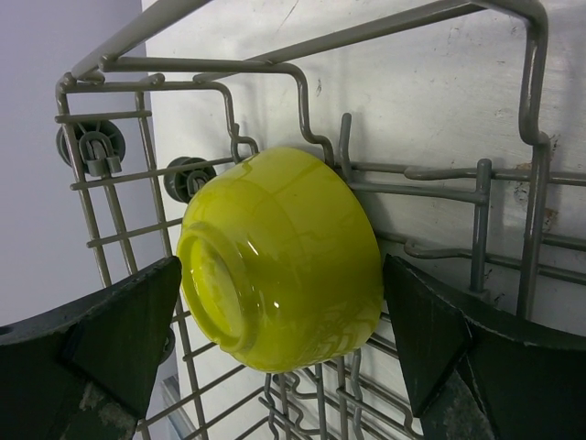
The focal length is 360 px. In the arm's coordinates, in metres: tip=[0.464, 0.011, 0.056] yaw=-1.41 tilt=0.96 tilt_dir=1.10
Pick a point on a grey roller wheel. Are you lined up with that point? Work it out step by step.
Grey roller wheel: at (181, 185)
Spot straight below the gripper: (279, 281)
Gap right in the picture ≈ -0.095 m
Gap up in the picture ≈ 0.024 m
Picture right, in the arm's axes = (cos(yaw), sin(yaw)) = (cos(-1.41), sin(-1.41)) = (0.160, -0.987)
Picture up, in the arm's axes = (-sin(yaw), cos(yaw)) = (0.987, 0.160)
Move = gap right × picture right + gap up × picture up = -0.095 × (0.160, -0.987) + 0.024 × (0.987, 0.160) = (0.008, 0.098) m
New position = tip + move = (0.464, 0.011) + (0.008, 0.098) = (0.472, 0.109) m
Length of the move = √(0.008² + 0.098²) = 0.098 m
Lined up (within 0.02 m)? 0.098 ≥ 0.02, so no
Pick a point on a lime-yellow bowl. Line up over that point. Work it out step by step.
Lime-yellow bowl: at (277, 249)
Spot straight below the gripper: (279, 281)
Gap right in the picture ≈ 0.016 m
Gap up in the picture ≈ 0.024 m
Picture right, in the arm's axes = (cos(yaw), sin(yaw)) = (cos(-1.41), sin(-1.41)) = (0.160, -0.987)
Picture up, in the arm's axes = (-sin(yaw), cos(yaw)) = (0.987, 0.160)
Move = gap right × picture right + gap up × picture up = 0.016 × (0.160, -0.987) + 0.024 × (0.987, 0.160) = (0.026, -0.012) m
New position = tip + move = (0.464, 0.011) + (0.026, -0.012) = (0.490, -0.001) m
Length of the move = √(0.026² + (-0.012)²) = 0.029 m
Lined up to begin with (within 0.02 m)? 0.029 ≥ 0.02, so no
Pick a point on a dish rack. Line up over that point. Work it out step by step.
Dish rack: at (94, 155)
Spot straight below the gripper: (279, 281)
Gap right in the picture ≈ -0.088 m
Gap up in the picture ≈ 0.047 m
Picture right, in the arm's axes = (cos(yaw), sin(yaw)) = (cos(-1.41), sin(-1.41)) = (0.160, -0.987)
Picture up, in the arm's axes = (-sin(yaw), cos(yaw)) = (0.987, 0.160)
Move = gap right × picture right + gap up × picture up = -0.088 × (0.160, -0.987) + 0.047 × (0.987, 0.160) = (0.032, 0.094) m
New position = tip + move = (0.464, 0.011) + (0.032, 0.094) = (0.496, 0.105) m
Length of the move = √(0.032² + 0.094²) = 0.099 m
Lined up to begin with (within 0.02 m)? 0.099 ≥ 0.02, so no
